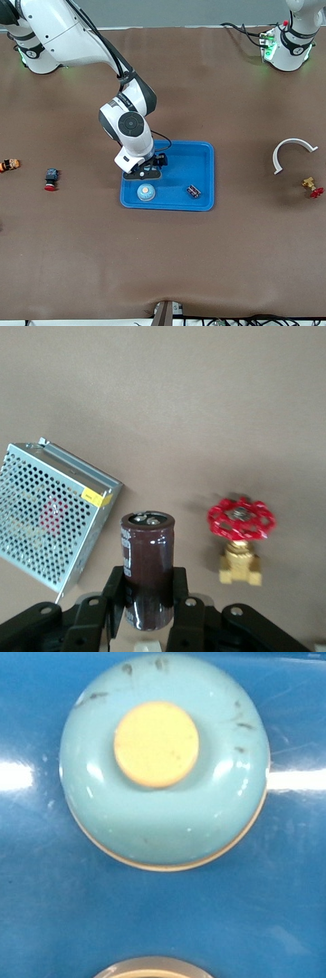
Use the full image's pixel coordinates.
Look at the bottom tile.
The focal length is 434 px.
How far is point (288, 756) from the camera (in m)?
0.140
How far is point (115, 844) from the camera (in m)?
0.117
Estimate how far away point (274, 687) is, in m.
0.138
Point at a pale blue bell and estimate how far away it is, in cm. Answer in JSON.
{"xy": [164, 775], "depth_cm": 10.0}
